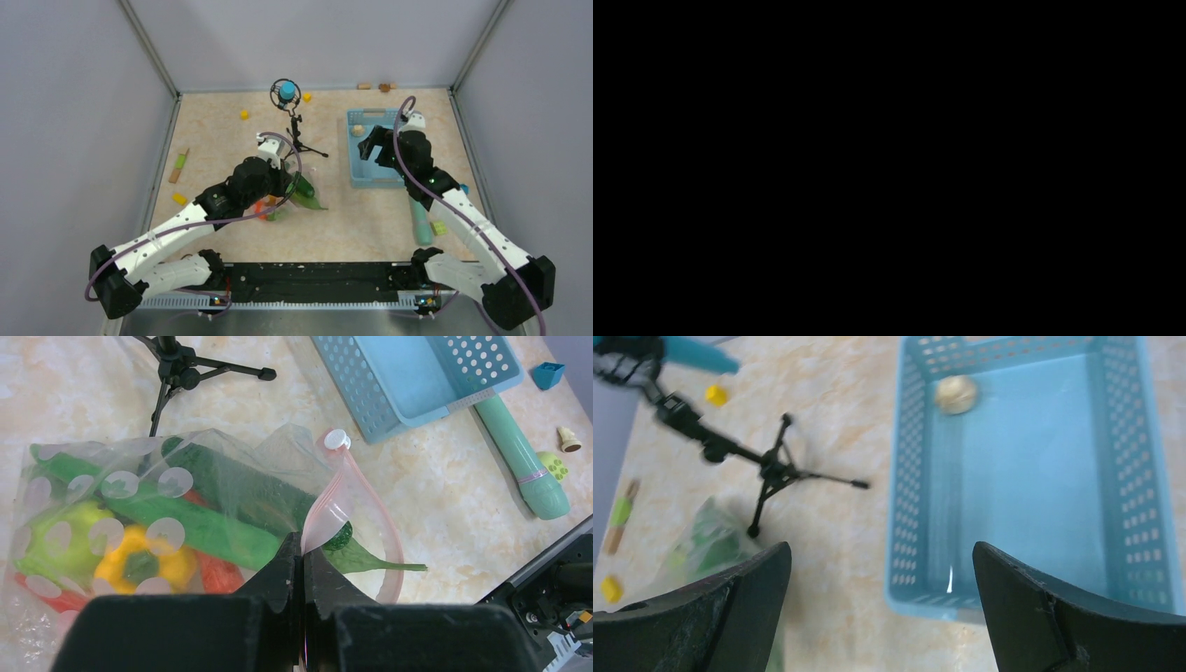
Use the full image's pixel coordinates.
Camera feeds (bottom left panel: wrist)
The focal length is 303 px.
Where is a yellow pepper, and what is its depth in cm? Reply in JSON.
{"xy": [143, 560], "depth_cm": 20.6}
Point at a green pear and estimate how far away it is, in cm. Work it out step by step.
Pixel: (64, 542)
Edge pixels: (51, 580), (75, 503)
Size in pixels = √((75 − 51)² + (580 − 503)²) = 81 px
Actual size ≈ 5.5 cm
Depth = focal length × actual size ÷ size in pixels = 303 × 5.5 ÷ 81 = 20.6 cm
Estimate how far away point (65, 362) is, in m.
0.318
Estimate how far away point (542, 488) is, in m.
0.417
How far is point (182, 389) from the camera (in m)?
0.343
